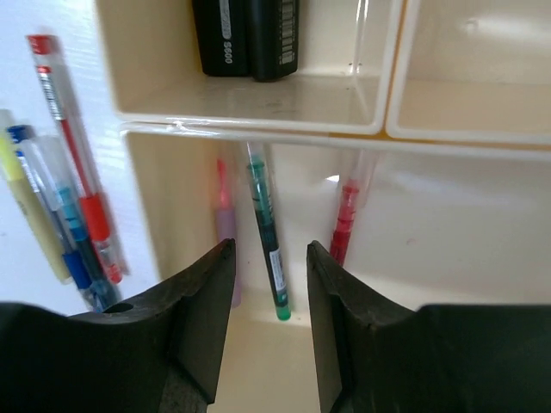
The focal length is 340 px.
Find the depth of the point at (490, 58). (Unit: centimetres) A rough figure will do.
The depth of the point at (490, 58) is 13 centimeters.

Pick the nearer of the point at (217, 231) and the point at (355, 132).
Out of the point at (217, 231) and the point at (355, 132), closest to the camera is the point at (355, 132).

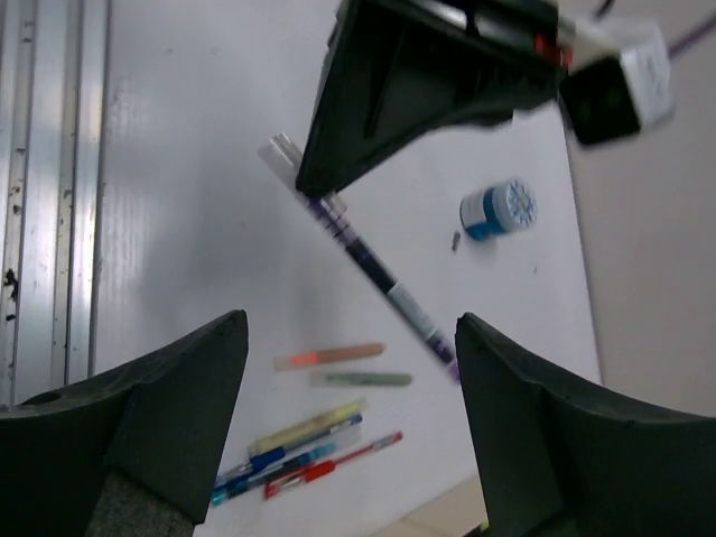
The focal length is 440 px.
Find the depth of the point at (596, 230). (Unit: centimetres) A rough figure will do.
The depth of the point at (596, 230) is 72 centimeters.

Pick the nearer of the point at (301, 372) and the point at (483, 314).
Out of the point at (301, 372) and the point at (483, 314), closest to the camera is the point at (301, 372).

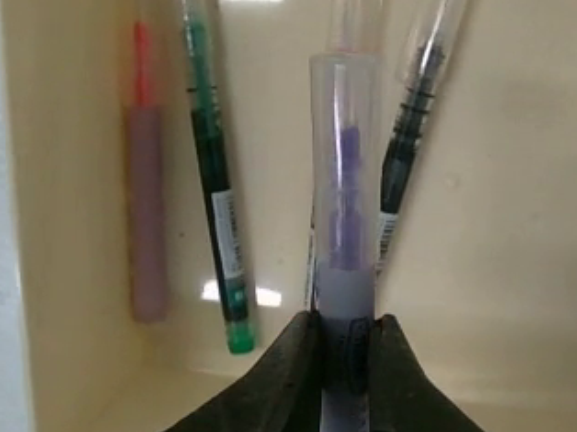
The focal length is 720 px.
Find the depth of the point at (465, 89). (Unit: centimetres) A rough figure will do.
The depth of the point at (465, 89) is 22 centimeters.

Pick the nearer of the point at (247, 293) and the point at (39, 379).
Out of the point at (247, 293) and the point at (39, 379), closest to the camera is the point at (39, 379).

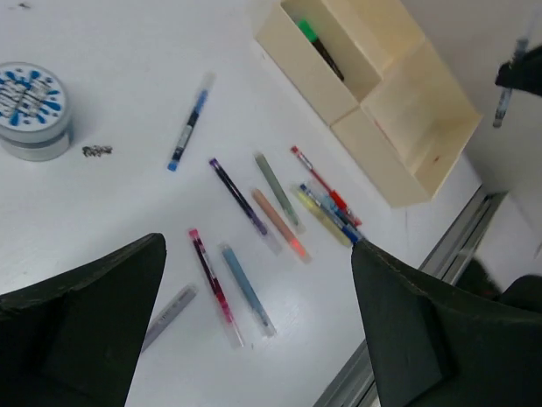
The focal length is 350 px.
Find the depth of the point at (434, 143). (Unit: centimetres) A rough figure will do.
The depth of the point at (434, 143) is 61 centimeters.

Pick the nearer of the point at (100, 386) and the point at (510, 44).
Out of the point at (100, 386) and the point at (510, 44), closest to the camera is the point at (100, 386).

